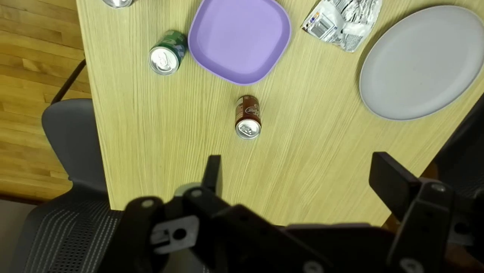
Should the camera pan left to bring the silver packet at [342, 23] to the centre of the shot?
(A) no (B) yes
A

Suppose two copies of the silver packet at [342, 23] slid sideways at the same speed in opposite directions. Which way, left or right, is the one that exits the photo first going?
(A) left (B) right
B

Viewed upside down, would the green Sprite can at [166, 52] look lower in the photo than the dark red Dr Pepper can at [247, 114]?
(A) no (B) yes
B

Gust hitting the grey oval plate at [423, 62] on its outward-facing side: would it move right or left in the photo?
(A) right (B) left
B

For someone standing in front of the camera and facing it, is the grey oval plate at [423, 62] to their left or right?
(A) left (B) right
A

